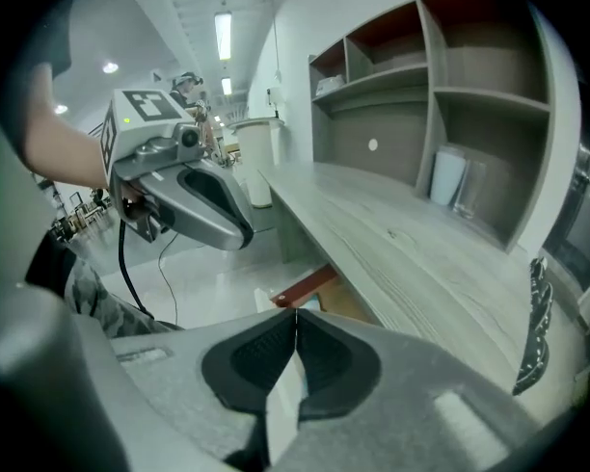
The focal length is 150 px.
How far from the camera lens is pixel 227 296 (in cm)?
93.4

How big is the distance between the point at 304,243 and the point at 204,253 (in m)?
0.745

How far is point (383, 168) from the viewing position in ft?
1.665

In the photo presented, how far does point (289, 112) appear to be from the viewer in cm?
115.9

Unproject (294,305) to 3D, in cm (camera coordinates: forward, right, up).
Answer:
(29.2, -0.1, -15.0)

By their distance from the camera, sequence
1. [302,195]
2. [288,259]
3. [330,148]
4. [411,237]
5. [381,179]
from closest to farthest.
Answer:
1. [411,237]
2. [302,195]
3. [381,179]
4. [330,148]
5. [288,259]

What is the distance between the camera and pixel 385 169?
19.68 inches

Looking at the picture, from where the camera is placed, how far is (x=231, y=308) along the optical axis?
0.864 meters

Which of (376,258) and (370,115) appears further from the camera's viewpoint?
(370,115)

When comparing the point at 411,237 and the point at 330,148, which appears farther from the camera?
the point at 330,148

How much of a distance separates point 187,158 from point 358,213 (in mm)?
269

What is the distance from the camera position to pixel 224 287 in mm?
988

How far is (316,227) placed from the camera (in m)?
0.225

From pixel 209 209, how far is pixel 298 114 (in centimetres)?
136.1

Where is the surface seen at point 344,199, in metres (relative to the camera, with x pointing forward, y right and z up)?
(0.308, 0.110, 0.081)

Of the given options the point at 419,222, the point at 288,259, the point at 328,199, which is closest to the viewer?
the point at 419,222

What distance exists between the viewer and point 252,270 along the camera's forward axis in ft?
3.646

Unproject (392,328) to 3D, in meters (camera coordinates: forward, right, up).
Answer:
(0.094, 0.081, -0.077)

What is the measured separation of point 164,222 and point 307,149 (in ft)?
3.987

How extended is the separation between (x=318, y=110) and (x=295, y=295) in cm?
88.5

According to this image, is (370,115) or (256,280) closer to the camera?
(370,115)

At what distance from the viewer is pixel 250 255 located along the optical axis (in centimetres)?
110.3

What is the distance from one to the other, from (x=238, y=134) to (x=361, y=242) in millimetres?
1337
